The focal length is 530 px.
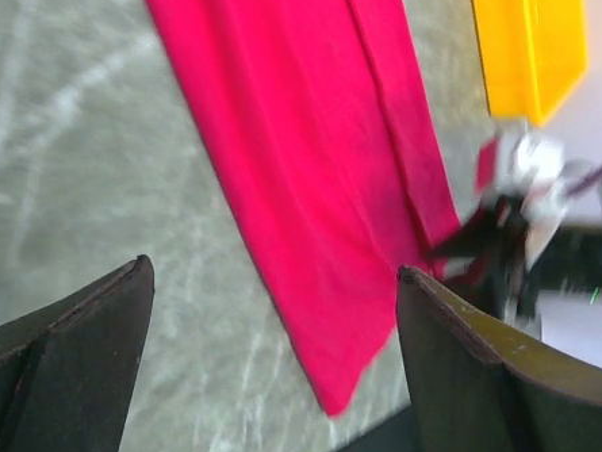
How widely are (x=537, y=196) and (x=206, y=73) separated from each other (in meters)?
0.210

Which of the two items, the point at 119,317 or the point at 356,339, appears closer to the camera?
the point at 119,317

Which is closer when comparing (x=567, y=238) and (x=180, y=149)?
(x=180, y=149)

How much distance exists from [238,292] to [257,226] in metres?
0.045

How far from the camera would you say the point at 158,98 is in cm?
29.5

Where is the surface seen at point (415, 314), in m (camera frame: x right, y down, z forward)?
(0.027, 0.021, 0.128)

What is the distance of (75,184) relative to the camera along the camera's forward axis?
26.1 centimetres

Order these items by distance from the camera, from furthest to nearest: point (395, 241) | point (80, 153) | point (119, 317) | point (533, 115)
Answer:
1. point (533, 115)
2. point (395, 241)
3. point (80, 153)
4. point (119, 317)

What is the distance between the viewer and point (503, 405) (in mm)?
74

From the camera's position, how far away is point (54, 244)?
25.5 cm

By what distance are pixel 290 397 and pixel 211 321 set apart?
103 mm

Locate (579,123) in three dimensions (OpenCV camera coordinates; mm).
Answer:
(413, -151, 780)

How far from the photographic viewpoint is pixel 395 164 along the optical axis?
0.485 metres

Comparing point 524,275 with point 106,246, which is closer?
point 106,246

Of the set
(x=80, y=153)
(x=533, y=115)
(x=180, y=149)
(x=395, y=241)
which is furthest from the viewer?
(x=533, y=115)

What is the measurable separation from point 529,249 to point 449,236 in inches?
3.75

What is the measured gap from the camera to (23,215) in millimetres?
243

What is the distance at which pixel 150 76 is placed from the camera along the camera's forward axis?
0.290m

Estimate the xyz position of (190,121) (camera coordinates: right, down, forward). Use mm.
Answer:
(-66, -62, 312)

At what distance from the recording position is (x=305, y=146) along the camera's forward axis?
386mm

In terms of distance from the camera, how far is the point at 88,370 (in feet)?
0.344

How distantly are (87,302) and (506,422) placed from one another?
0.267 ft

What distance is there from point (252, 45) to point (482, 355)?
0.293m
